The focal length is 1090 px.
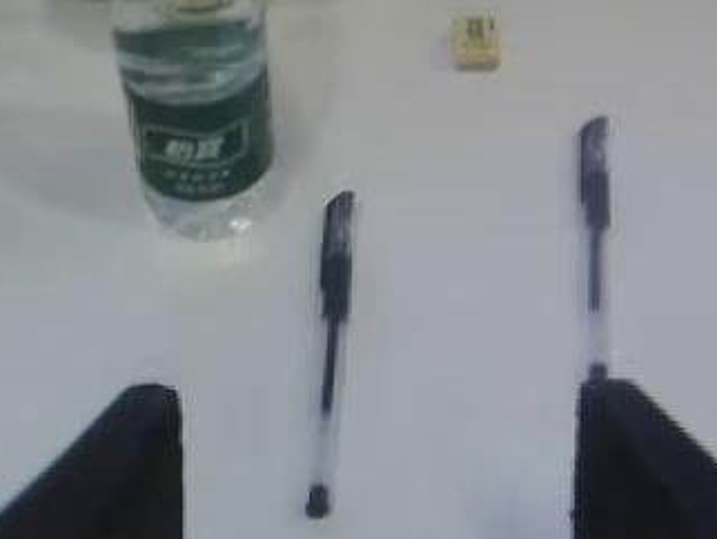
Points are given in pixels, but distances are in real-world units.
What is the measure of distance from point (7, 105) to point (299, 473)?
0.813ft

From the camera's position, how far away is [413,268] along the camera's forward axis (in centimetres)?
47.0

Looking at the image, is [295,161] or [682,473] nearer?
[682,473]

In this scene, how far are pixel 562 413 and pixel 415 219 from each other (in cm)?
11.2

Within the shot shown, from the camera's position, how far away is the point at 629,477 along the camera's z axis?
3.95 inches

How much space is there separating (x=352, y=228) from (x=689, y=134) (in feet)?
0.568

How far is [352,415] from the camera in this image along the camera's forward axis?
1.391 feet

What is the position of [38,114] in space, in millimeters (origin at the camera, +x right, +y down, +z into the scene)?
(-155, -75, 529)

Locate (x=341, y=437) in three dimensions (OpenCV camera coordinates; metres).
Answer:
(-0.006, 0.063, 0.418)

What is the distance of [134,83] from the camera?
415 mm

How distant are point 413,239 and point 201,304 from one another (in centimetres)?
9.6

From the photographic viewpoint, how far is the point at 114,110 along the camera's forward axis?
53.2 cm

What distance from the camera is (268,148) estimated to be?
46.4cm

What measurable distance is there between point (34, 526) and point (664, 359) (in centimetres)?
38.3

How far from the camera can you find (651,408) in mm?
108

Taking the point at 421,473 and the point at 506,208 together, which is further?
the point at 506,208

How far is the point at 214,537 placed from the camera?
39.3 cm

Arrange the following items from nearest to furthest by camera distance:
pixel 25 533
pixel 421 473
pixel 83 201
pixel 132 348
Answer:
pixel 25 533 → pixel 421 473 → pixel 132 348 → pixel 83 201

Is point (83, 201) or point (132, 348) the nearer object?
point (132, 348)

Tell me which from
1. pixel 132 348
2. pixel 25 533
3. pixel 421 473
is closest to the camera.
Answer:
pixel 25 533

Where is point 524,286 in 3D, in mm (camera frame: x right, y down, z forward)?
(70, 7, 465)

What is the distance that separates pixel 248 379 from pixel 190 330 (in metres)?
0.034

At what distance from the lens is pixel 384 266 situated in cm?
47.1
